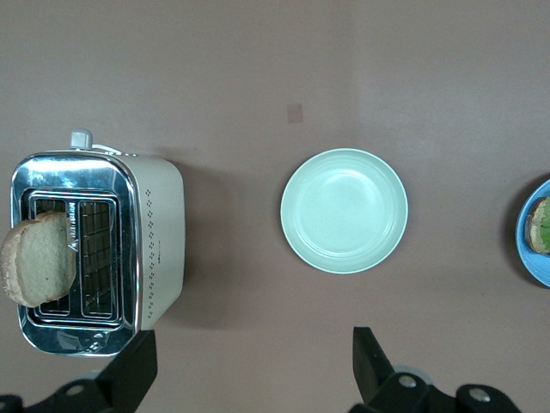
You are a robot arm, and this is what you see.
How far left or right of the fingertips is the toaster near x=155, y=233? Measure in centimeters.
left: 14.7 centimeters

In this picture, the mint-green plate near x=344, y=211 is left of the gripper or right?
right

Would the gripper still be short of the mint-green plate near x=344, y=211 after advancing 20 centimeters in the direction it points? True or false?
true

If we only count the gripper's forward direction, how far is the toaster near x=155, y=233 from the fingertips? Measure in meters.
0.265 meters

